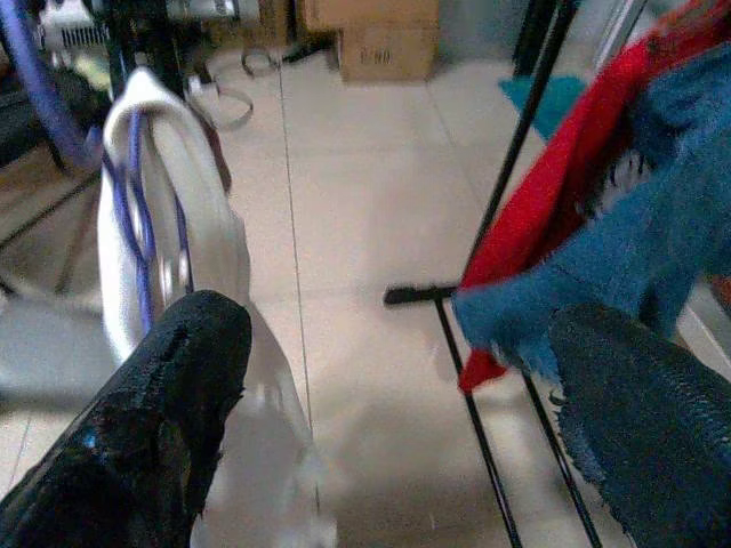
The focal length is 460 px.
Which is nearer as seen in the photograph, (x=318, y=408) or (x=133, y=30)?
(x=133, y=30)

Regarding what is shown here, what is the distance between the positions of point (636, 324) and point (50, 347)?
1.249ft

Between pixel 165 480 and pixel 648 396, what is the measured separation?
2.84 inches

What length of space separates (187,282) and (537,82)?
0.668 metres

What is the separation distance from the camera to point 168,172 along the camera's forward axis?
0.209 metres

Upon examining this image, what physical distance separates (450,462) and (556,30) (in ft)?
2.469

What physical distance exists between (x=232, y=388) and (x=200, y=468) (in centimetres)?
1.7

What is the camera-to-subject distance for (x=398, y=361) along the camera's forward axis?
993mm

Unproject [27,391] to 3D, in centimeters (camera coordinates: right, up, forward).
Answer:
(-24.1, -8.6, 33.0)

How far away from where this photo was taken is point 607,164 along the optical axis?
41.5 centimetres

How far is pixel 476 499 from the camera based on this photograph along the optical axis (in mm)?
842

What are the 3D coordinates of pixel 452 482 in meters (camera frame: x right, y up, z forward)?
(0.166, -0.394, 0.856)

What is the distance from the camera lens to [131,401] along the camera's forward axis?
62 millimetres

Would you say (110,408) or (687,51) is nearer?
(110,408)

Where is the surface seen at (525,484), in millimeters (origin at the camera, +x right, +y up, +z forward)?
(307, -404, 866)

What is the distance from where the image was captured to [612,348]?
0.259 ft

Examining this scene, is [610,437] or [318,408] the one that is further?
[318,408]

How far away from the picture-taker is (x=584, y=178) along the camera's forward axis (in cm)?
42.1

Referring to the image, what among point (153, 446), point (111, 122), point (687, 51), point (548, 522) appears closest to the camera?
point (153, 446)

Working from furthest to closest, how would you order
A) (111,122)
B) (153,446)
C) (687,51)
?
(687,51) → (111,122) → (153,446)

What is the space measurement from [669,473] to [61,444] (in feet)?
0.270

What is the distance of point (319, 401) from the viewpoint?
3.048ft

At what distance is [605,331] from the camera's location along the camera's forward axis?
0.082m
